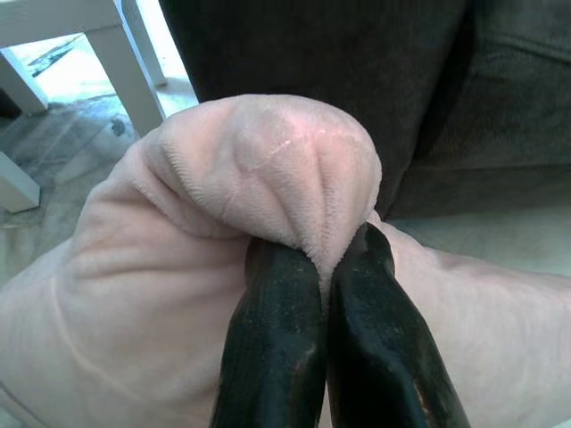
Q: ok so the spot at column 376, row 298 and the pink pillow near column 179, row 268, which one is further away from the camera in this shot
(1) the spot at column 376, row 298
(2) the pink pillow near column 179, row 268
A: 2
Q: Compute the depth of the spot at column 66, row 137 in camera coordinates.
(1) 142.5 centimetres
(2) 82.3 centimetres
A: 2
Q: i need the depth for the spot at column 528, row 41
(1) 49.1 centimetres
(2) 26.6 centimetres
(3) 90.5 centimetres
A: 2
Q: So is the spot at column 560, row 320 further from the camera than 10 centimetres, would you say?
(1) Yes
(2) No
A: 1
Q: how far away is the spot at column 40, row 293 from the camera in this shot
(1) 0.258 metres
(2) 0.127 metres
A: 2
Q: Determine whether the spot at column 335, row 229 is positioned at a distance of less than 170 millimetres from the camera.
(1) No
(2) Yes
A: 2
